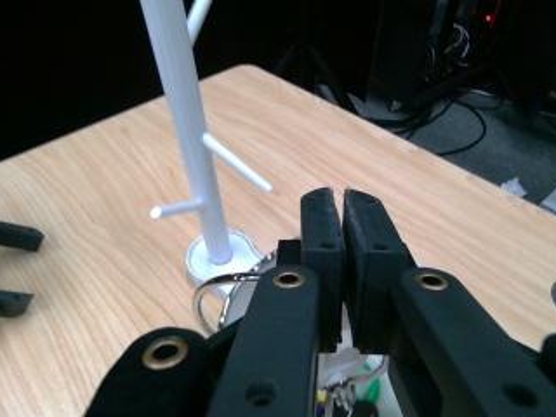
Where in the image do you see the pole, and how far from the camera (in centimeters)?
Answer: x=191, y=131, 23.4 cm
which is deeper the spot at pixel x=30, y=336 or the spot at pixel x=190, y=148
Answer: the spot at pixel x=30, y=336
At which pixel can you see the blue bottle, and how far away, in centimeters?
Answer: blue bottle not visible
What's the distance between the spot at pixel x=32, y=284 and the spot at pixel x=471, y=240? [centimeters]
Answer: 39.3 cm
